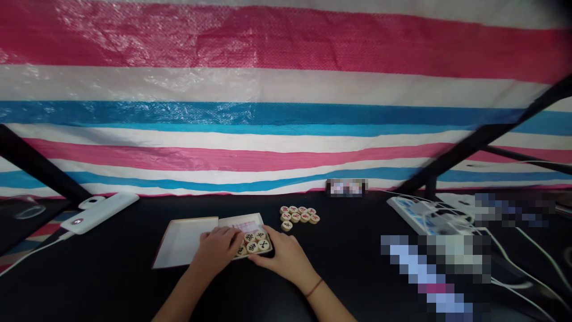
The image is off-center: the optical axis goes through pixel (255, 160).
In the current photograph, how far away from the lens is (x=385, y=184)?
22.22 inches

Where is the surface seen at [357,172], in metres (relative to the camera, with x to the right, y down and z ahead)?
(0.356, 0.054, 0.490)

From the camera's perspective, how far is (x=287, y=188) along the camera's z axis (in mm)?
505

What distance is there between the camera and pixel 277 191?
49.7 cm

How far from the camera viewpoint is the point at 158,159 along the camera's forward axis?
1.062 feet

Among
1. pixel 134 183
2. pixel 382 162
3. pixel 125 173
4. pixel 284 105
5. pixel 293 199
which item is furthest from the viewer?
pixel 293 199

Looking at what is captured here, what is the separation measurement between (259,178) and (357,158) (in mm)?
290

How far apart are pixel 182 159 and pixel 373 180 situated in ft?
2.208

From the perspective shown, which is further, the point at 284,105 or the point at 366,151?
the point at 366,151

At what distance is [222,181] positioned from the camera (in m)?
0.373

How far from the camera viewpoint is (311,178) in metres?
0.463

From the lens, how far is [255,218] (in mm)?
409

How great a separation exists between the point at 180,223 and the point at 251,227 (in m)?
0.192

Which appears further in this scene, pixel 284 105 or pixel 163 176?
pixel 163 176

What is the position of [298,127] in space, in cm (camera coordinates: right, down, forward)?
(8.4, -8.4, 27.4)

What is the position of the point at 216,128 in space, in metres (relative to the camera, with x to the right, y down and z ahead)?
(-0.074, -0.080, 0.268)

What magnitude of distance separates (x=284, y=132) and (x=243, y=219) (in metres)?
0.337

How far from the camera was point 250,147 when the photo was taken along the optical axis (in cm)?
32.0

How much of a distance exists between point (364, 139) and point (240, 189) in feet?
1.184

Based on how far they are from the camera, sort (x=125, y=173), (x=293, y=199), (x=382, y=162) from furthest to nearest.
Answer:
(x=293, y=199) > (x=382, y=162) > (x=125, y=173)

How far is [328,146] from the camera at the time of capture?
320 mm

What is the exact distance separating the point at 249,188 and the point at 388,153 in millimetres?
433
